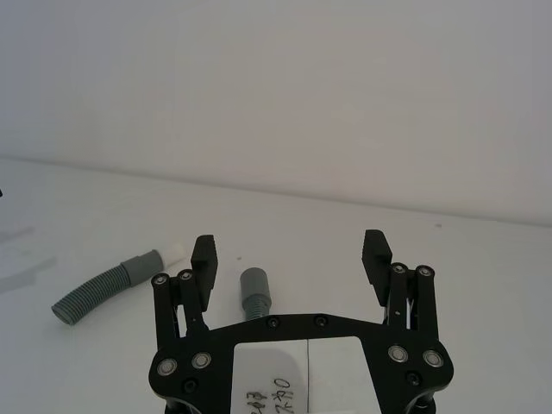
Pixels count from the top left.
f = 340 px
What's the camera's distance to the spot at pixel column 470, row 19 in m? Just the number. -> 0.354
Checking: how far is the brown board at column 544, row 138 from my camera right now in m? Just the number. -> Brown board not found.
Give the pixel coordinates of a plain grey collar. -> column 256, row 283
